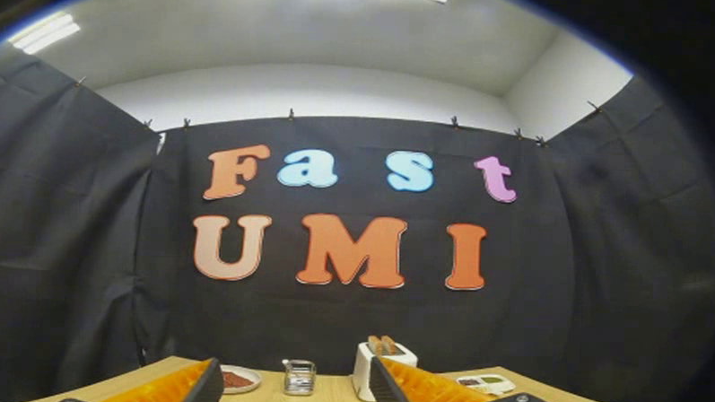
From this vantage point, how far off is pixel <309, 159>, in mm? 1097 mm
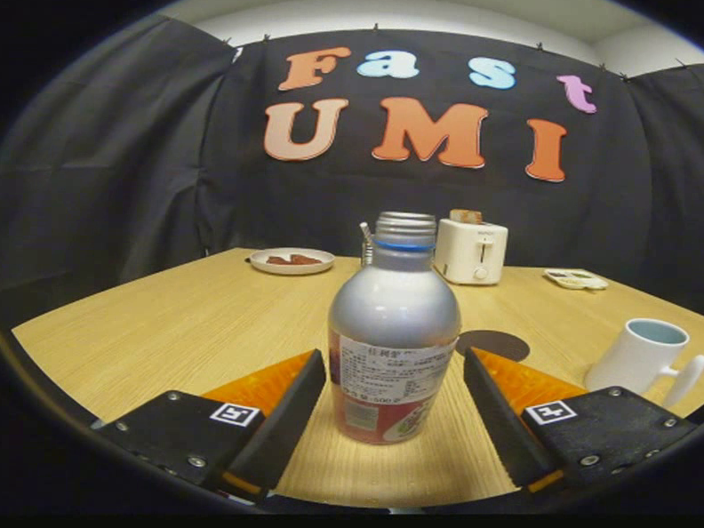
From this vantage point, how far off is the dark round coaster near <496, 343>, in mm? 324 mm
